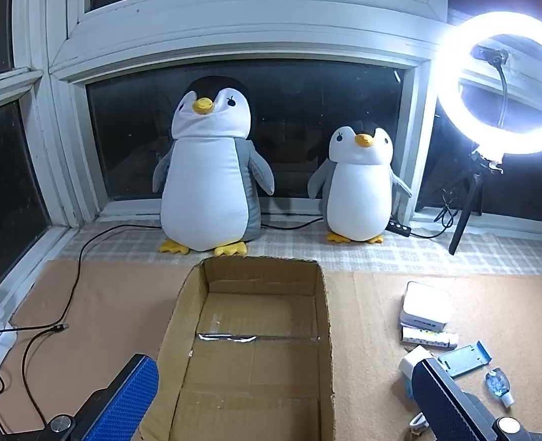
### Please compute the straight-line distance between pixel [354, 440] and the cardboard box at [251, 366]. Report lengths in m. Round it.
approximately 0.14 m

### Pixel [521, 401] — depth (m)? Round it.
approximately 0.24 m

### Report the depth value at pixel [154, 434]. Report lengths in m. Round it.
approximately 0.22 m

### Estimate the camera's range to the cardboard box at [251, 366]. Report lengths in m. Round it.
approximately 0.33 m

### Need to know if pixel [166, 157] is further from the camera than pixel [316, 432]. (yes/no)
yes

### How much distance lies between pixel [316, 432] and pixel [521, 401], point to point (m)? Round it.
approximately 0.28 m

